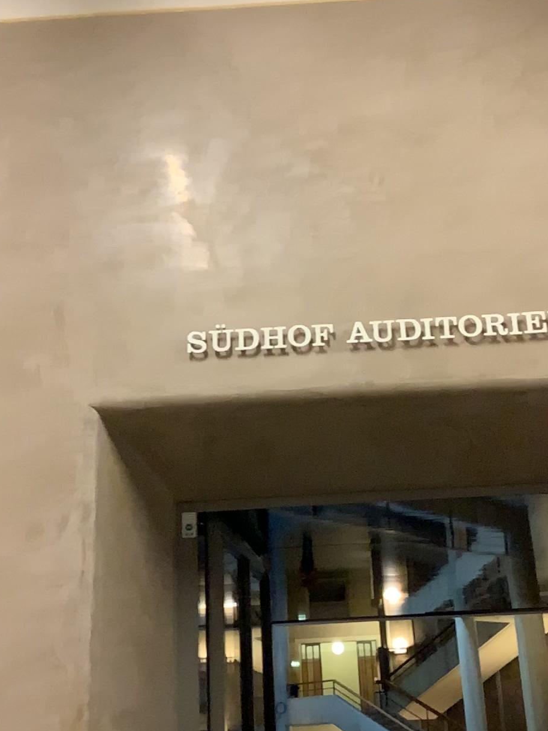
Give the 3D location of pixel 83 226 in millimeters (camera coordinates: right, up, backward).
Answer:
(-630, 461, -3194)

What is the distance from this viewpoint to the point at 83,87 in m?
3.39

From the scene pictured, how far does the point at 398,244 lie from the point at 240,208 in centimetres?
54

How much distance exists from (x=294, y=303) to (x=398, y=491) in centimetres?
81

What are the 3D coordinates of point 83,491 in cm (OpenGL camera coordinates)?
(-57, -38, -288)

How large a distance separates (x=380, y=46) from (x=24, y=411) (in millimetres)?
1762

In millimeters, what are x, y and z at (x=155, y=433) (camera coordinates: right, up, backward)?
(-380, -218, -3086)

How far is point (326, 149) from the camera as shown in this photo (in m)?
3.25

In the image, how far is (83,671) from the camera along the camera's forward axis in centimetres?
273

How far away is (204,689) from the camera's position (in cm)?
350

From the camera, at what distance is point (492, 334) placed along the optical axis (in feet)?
9.75

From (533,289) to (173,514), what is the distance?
1.44m

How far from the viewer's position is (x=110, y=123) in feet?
10.9

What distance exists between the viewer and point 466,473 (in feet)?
10.8

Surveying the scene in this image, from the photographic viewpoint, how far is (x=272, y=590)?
4.81 m

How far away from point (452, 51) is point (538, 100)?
35 cm

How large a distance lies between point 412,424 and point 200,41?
1.57 meters

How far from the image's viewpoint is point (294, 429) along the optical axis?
3.08 metres
